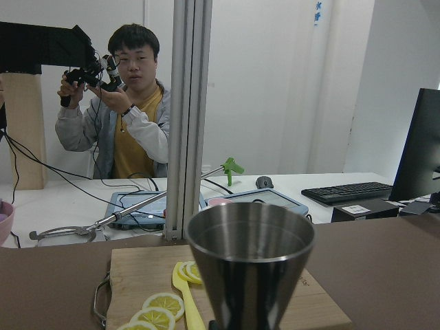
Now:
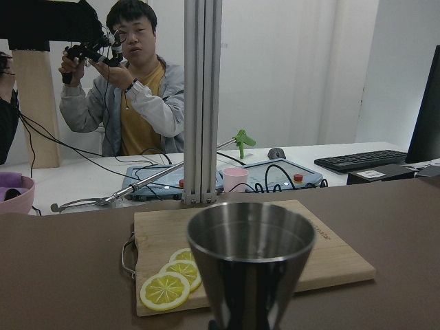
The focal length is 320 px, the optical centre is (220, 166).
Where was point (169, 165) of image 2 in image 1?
[155, 191]
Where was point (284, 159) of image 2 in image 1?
[271, 188]
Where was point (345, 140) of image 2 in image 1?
[334, 168]
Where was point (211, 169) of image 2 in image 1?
[193, 205]
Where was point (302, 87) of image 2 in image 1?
[294, 114]
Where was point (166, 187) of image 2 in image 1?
[150, 216]
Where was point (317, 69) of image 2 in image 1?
[308, 97]
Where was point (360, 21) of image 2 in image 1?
[350, 54]
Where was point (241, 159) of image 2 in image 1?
[229, 186]
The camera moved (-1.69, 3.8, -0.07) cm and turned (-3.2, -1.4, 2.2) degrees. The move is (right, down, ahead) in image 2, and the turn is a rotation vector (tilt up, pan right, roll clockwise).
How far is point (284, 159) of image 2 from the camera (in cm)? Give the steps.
Match in image 1: (271, 188)
Lens distortion: small
Without the rotation = (271, 188) rotated by (3.2, 1.4, -2.2) degrees = (279, 168)
Parallax in y = 168 - 159 = 9 px, too small to triangulate
Depth by eye ≈ 123.7 cm
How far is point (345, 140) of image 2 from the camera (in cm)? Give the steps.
Match in image 1: (334, 168)
Lens distortion: small
Without the rotation = (334, 168) rotated by (3.2, 1.4, -2.2) degrees = (343, 145)
Parallax in y = 145 - 140 = 5 px, too small to triangulate
Depth by eye ≈ 240.0 cm
